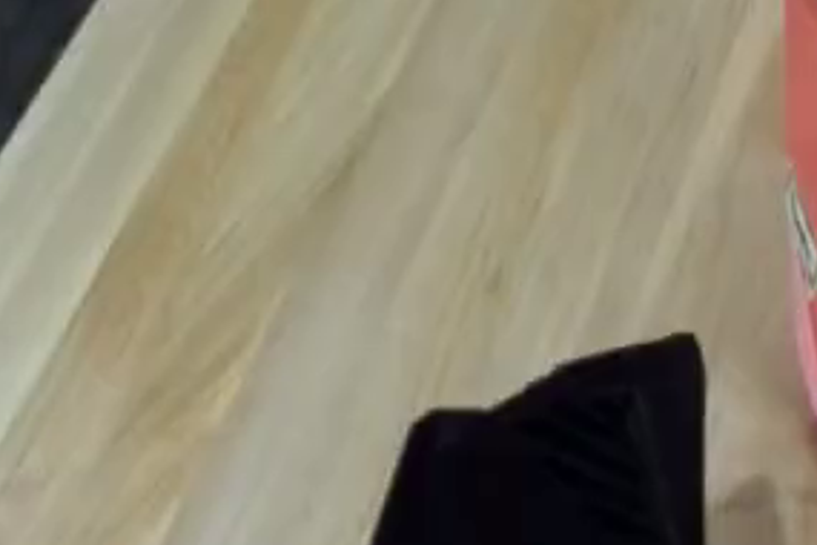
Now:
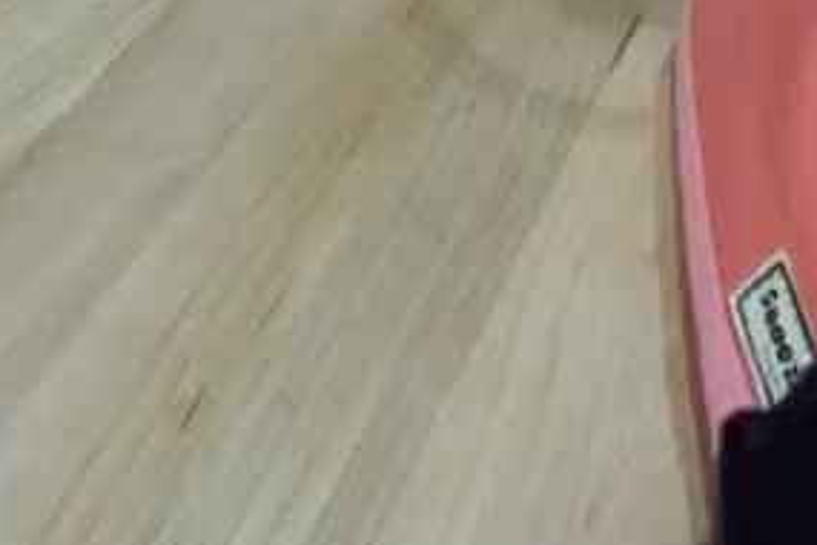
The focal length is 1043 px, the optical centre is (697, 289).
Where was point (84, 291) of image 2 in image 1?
[424, 207]
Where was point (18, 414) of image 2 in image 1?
[400, 293]
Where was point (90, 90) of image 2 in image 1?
[406, 59]
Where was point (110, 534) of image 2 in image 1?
[460, 363]
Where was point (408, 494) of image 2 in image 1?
[631, 325]
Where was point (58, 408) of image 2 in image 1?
[421, 287]
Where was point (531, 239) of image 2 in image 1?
[706, 125]
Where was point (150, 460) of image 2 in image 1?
[476, 315]
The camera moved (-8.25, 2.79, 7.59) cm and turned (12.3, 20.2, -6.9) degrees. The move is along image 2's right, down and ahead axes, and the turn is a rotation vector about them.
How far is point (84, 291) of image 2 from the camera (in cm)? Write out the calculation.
Match in image 1: (424, 207)
Lens distortion: small
Without the rotation = (424, 207) rotated by (-12.3, -20.2, 6.9) degrees = (-31, 376)
Shift in x = -31 − 84 = -115 px
Pixels from centre = -31 − 697 = -728 px
Depth = (focal length × move right − pixels from centre × move ahead) / shift = (1043 × (-8.25) − (-728) × 7.59) / (-115) = (-8604.75 − (-5525.52)) / (-115) = -3079.23 / (-115) = 26.8 cm
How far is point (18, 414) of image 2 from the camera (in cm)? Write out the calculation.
Match in image 1: (400, 293)
Lens distortion: small
Without the rotation = (400, 293) rotated by (-12.3, -20.2, 6.9) degrees = (-90, 476)
Shift in x = -90 − 18 = -108 px
Pixels from centre = -90 − 697 = -787 px
Depth = (focal length × move right − pixels from centre × move ahead) / shift = (1043 × (-8.25) − (-787) × 7.59) / (-108) = (-8604.75 − (-5973.33)) / (-108) = -2631.42 / (-108) = 24.4 cm
